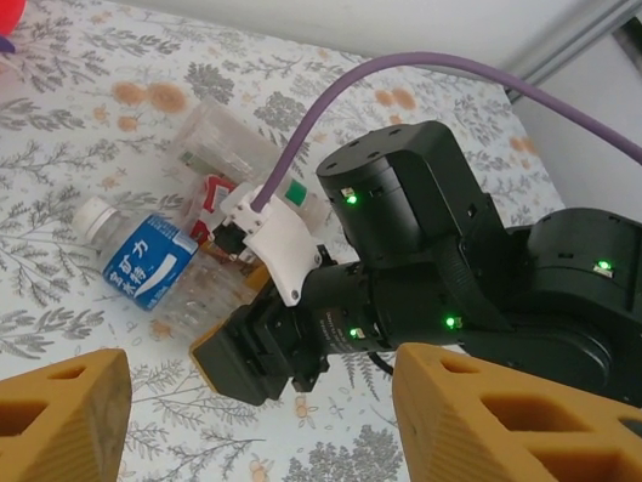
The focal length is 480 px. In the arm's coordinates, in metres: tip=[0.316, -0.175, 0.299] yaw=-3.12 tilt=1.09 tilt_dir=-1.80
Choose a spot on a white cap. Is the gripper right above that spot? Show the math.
White cap: pixel (94, 213)
Where the gripper would land: (80, 468)
Error right in the picture ≈ -0.025 m (measured parallel to the ground, though from here the point appears right of the landing spot)
Error up in the picture ≈ 0.166 m
Picture right, in the arm's axes = (cos(yaw), sin(yaw)) = (cos(-3.12), sin(-3.12)) = (-1.000, -0.022)
Picture up, in the arm's axes = (-sin(yaw), cos(yaw)) = (0.022, -1.000)
Move = error right × picture right + error up × picture up = -0.025 × (-1.000, -0.022) + 0.166 × (0.022, -1.000) = (0.029, -0.165) m
Target = tip + move = (0.316, -0.175) + (0.029, -0.165) = (0.345, -0.340) m
Distance to move = √(0.029² + (-0.165)²) = 0.168 m
Lined up (within 0.02 m)? 0.168 ≥ 0.02, so no
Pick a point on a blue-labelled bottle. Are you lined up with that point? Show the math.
Blue-labelled bottle: pixel (151, 261)
Where the gripper would land: (80, 468)
Error right in the picture ≈ 0.019 m
Error up in the picture ≈ 0.126 m
Picture right, in the arm's axes = (cos(yaw), sin(yaw)) = (cos(-3.12), sin(-3.12)) = (-1.000, -0.022)
Picture up, in the arm's axes = (-sin(yaw), cos(yaw)) = (0.022, -1.000)
Move = error right × picture right + error up × picture up = 0.019 × (-1.000, -0.022) + 0.126 × (0.022, -1.000) = (-0.016, -0.126) m
Target = tip + move = (0.316, -0.175) + (-0.016, -0.126) = (0.300, -0.301) m
Distance to move = √((-0.016)² + (-0.126)²) = 0.127 m
Lined up (within 0.02 m)? 0.127 ≥ 0.02, so no
